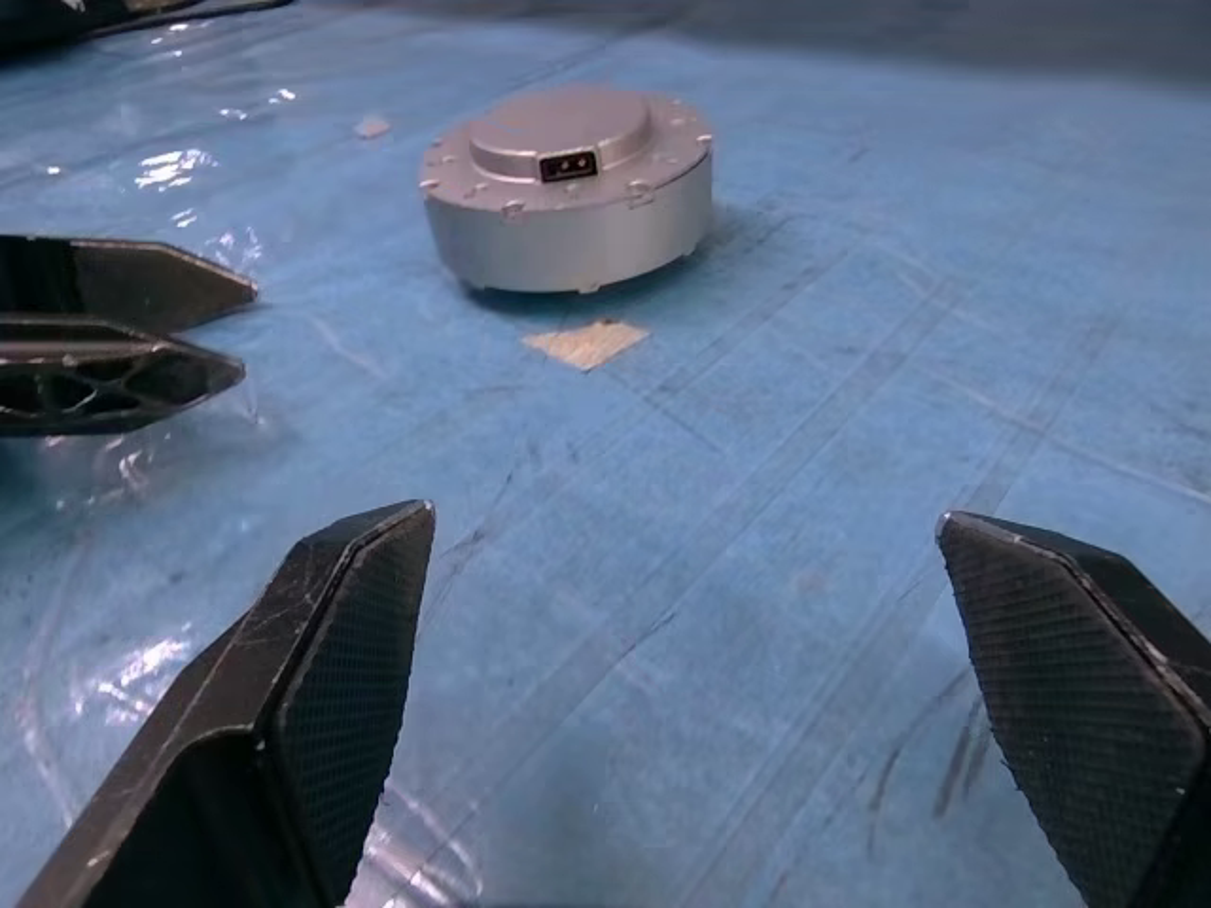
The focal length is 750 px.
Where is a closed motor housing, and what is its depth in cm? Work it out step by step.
Pixel: (566, 186)
Opposite edges: (422, 189), (710, 189)
Span in the image = 710 - 422 = 288 px
Real span ~ 8.7 cm
Distance from the camera = focal length * real span / span in the image = 750 * 8.7 / 288 = 22.7 cm
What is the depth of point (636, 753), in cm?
12.4
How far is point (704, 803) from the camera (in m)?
0.117
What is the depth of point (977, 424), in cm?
16.8
